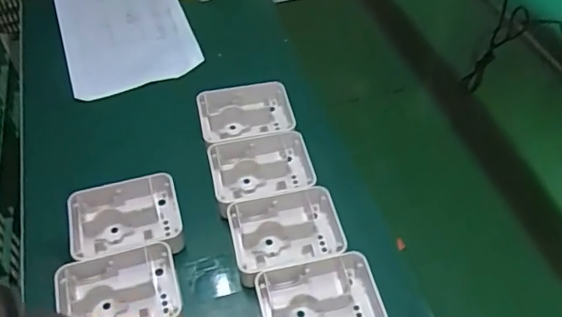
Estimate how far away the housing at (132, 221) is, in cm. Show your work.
Endpoints: (67, 215), (181, 215)
Actual span ≈ 14.0 cm
Span in the image = 181 − 67 = 114 px
Focal length ≈ 530 px
Depth = focal length × actual span / span in the image = 530 × 14.0 / 114 = 65.1 cm
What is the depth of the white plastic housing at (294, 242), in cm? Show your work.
Endpoints: (234, 248), (340, 221)
Actual span ≈ 13.2 cm
Span in the image = √((340 − 234)² + (248 − 221)²) = 109 px
Depth = focal length × actual span / span in the image = 530 × 13.2 / 109 = 64.2 cm
